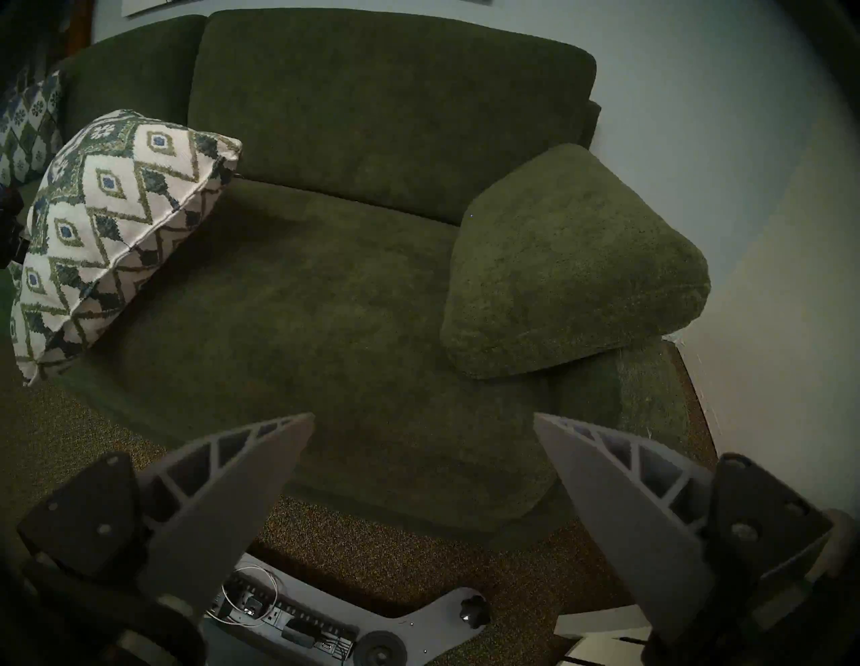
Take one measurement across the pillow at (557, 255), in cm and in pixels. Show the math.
Actual size ≈ 25.0 cm
Edge pixels: (449, 286), (667, 224)
Size in pixels = sqrt((667 - 449)^2 + (286 - 224)^2) = 227 px
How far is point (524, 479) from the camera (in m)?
0.38
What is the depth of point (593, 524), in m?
0.08
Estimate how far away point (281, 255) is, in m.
0.56
